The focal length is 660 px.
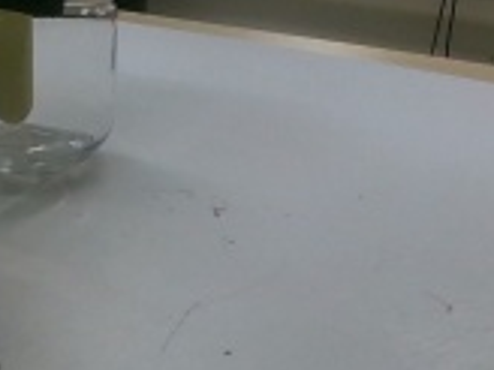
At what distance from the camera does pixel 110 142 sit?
34.1 cm

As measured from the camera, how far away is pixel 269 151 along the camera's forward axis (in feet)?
1.080

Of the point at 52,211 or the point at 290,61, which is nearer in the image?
the point at 52,211

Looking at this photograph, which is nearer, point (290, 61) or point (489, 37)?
point (290, 61)

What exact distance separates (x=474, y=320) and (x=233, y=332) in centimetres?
7.9

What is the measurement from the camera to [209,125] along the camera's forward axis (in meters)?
0.360

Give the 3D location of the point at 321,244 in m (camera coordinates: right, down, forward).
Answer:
(0.028, 0.023, 0.254)

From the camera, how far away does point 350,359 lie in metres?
0.199

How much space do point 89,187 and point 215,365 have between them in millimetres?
129

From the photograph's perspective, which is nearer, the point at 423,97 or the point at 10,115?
the point at 10,115

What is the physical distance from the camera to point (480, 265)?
9.51 inches

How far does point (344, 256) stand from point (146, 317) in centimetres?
7.9

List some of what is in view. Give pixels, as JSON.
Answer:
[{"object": "glass", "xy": [13, 80]}]

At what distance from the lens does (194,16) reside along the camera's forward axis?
5.700ft

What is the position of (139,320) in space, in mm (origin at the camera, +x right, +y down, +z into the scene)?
(-36, 45, 216)

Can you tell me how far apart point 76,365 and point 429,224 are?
0.150 meters

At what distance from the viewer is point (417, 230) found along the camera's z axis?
0.264m

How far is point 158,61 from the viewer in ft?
1.495
